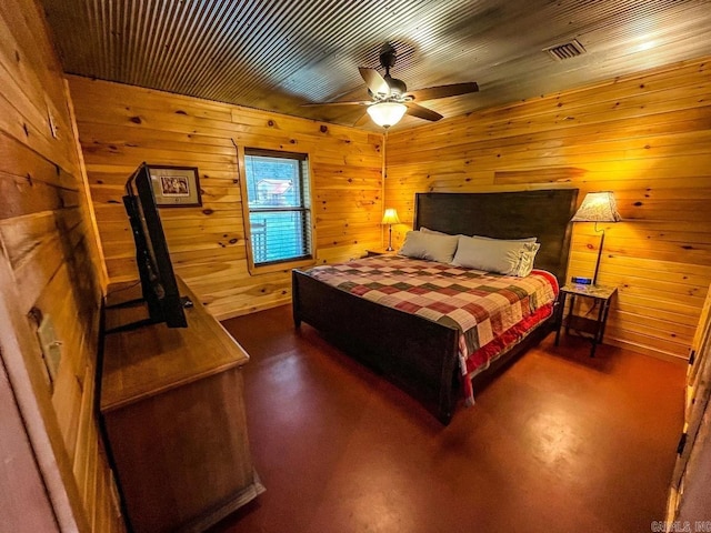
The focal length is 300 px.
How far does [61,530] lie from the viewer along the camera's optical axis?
514 millimetres

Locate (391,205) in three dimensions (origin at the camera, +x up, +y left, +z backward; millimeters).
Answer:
(945, -563, -4660)

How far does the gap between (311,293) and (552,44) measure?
2.65m

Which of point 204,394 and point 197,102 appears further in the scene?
point 197,102

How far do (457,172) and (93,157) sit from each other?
3.71 metres

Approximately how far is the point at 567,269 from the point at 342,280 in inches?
88.5

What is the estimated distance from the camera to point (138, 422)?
106 centimetres

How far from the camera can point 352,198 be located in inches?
172

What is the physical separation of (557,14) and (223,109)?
290 cm

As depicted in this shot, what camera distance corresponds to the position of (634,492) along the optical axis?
1.42 metres

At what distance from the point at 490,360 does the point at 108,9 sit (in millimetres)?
3115

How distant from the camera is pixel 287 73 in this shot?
246 cm

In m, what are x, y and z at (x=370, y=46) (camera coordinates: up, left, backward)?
(1.49, -0.10, -2.02)

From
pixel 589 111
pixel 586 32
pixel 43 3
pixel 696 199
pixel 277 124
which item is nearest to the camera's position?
pixel 43 3

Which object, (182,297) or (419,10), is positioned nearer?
(419,10)

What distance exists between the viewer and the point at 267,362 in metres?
2.59

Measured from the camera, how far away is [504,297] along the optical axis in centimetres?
229

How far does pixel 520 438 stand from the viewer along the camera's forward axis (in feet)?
5.76

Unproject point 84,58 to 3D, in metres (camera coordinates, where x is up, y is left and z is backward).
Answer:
(1.50, 1.95, -2.15)

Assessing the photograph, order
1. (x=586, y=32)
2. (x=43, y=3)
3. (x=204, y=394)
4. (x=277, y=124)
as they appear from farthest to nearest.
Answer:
1. (x=277, y=124)
2. (x=586, y=32)
3. (x=43, y=3)
4. (x=204, y=394)

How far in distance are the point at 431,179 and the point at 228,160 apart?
254 centimetres

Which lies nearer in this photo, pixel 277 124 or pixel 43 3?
pixel 43 3

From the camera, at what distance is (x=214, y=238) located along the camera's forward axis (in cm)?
326
